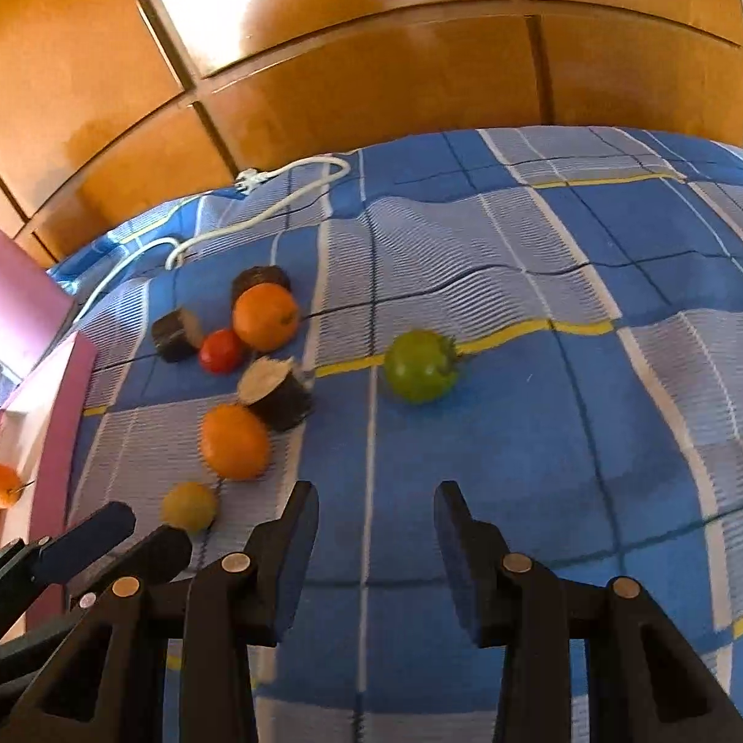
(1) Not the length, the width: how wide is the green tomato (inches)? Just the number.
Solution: 1.2
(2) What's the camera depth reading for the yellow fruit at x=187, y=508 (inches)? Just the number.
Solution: 5.8
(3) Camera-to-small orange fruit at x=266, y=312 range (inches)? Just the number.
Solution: 7.8
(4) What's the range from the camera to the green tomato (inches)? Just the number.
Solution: 5.9
